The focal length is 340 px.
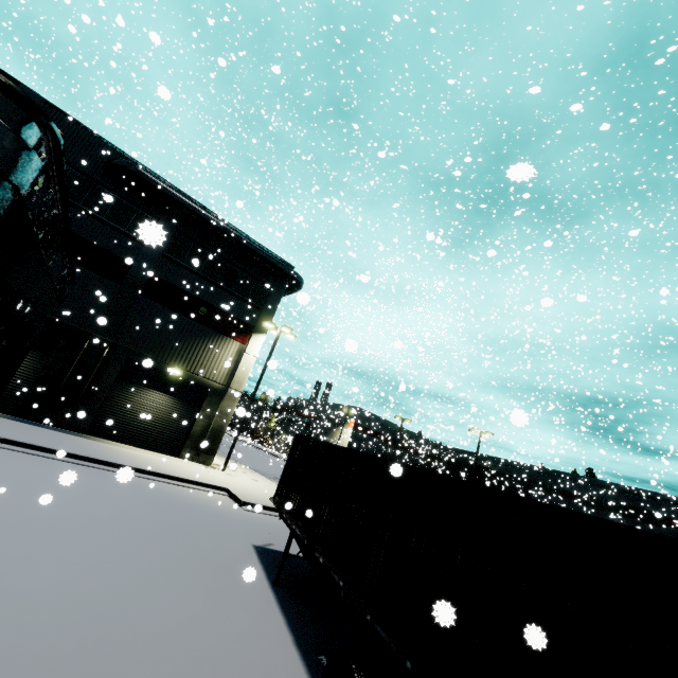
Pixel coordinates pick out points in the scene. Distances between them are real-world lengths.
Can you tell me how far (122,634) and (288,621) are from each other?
10.6 ft

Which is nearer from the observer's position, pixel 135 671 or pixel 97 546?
pixel 135 671

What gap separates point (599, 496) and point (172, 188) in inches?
2293

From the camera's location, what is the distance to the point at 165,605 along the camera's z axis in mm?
6094

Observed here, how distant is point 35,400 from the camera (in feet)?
54.6

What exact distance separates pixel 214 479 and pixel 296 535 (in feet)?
33.1

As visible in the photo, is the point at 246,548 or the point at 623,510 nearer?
the point at 246,548

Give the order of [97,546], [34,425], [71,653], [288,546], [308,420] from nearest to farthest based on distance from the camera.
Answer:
[71,653], [97,546], [288,546], [34,425], [308,420]

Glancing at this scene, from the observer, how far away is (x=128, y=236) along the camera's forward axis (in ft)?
63.9

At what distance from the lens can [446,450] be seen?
63062mm

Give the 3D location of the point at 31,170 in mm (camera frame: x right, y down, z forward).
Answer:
(-936, -514, 1031)

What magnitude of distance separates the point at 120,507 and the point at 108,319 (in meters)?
12.1

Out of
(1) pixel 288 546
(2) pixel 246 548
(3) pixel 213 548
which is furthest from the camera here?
(2) pixel 246 548

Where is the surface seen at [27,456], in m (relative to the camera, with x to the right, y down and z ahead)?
(-10.86, 4.08, 11.80)

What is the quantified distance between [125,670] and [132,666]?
11cm

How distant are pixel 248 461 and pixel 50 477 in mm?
24879

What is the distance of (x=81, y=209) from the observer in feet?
59.8

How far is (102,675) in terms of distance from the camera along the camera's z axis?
4230 millimetres

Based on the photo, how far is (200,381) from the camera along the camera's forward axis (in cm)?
2134

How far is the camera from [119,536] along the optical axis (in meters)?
8.14

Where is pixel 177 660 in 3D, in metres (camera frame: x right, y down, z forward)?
(-2.33, 4.64, 4.89)

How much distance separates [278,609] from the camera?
730 centimetres
